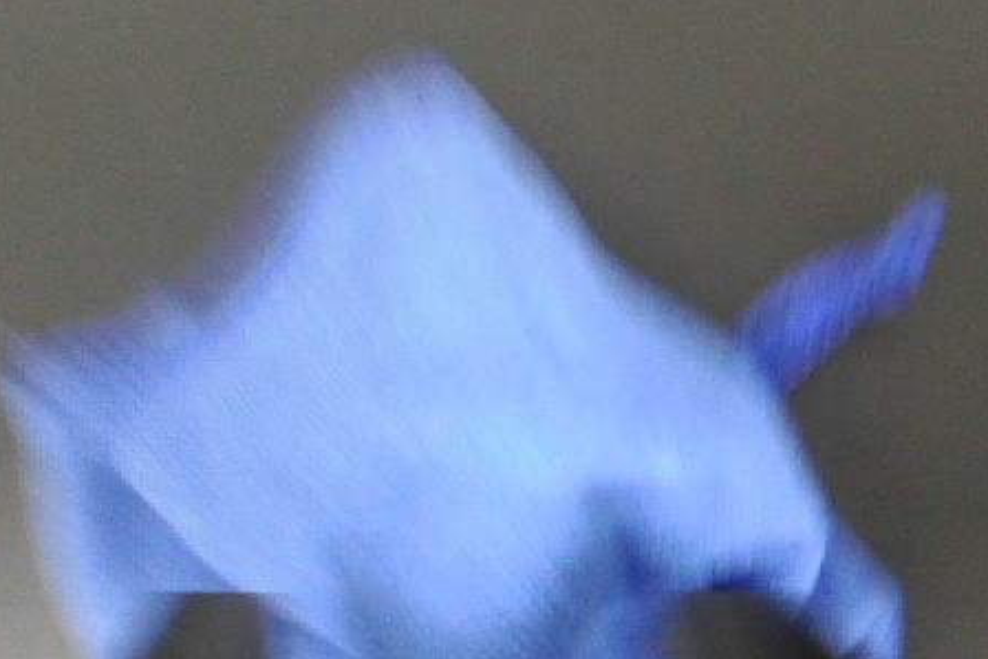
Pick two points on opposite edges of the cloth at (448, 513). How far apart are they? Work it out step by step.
Physical span ≈ 16.2 cm
Opposite edges: (25, 476), (864, 550)
Apparent span = √((864 - 25)² + (550 - 476)²) = 842 px
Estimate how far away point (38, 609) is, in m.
0.214
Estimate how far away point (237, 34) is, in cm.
24.7
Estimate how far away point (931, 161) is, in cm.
21.3
